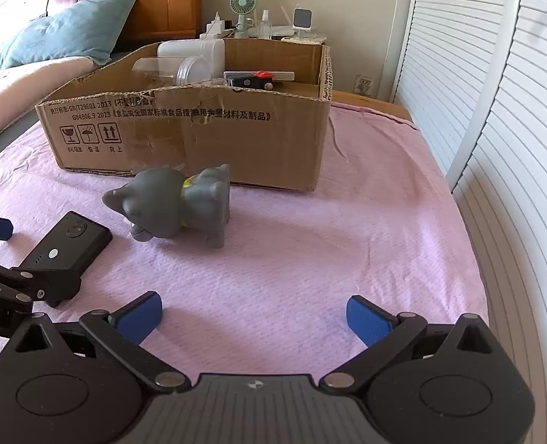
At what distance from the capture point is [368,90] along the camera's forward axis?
1.173 metres

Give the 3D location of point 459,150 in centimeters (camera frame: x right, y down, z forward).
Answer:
(39.0, -15.1, 49.6)

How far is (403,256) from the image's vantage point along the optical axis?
18.0 centimetres

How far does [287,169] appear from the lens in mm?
197

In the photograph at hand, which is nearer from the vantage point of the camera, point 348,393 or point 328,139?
point 348,393

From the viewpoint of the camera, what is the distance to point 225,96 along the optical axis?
16.4 cm

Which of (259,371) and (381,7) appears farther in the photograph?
(381,7)

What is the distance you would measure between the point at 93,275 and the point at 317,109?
174mm

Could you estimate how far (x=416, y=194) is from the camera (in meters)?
0.227

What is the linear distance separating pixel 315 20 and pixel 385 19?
0.303m

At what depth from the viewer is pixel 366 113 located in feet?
1.118

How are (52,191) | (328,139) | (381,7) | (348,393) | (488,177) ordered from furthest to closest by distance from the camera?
(381,7), (488,177), (328,139), (52,191), (348,393)

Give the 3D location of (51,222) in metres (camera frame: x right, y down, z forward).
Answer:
(-0.179, -0.001, 0.182)

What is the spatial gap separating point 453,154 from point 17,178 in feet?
2.661

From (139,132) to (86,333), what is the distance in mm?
163

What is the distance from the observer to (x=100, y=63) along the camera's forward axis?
75.0 centimetres

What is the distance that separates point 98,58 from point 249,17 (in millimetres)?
583

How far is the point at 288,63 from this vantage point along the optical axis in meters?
0.356

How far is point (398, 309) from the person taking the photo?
15.1 centimetres

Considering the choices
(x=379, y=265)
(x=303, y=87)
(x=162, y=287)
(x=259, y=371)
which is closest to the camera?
(x=259, y=371)

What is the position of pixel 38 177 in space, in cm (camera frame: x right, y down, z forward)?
(-23.6, -4.8, 21.7)

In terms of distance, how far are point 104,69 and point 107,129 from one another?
137 mm
